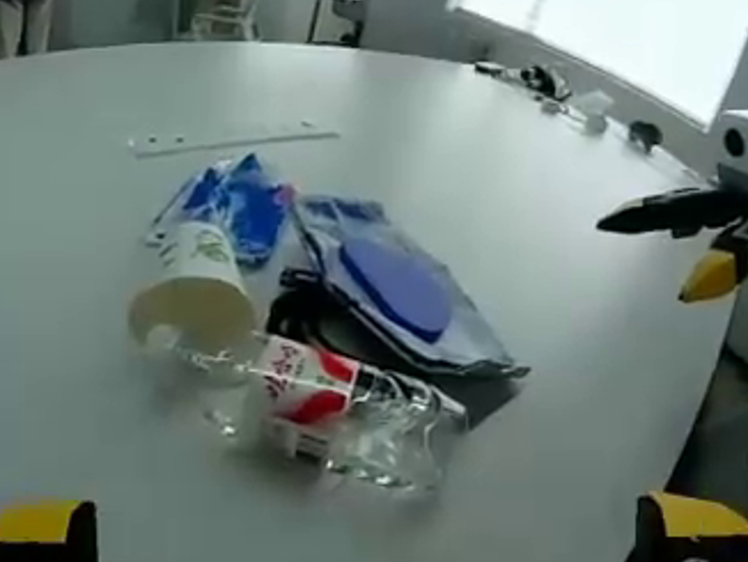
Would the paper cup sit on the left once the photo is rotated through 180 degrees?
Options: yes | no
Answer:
no
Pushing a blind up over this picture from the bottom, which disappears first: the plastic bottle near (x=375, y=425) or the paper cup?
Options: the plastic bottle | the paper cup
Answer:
the plastic bottle
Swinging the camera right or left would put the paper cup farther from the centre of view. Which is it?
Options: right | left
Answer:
right
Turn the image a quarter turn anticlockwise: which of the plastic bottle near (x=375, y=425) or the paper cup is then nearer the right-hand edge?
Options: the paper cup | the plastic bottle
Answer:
the plastic bottle
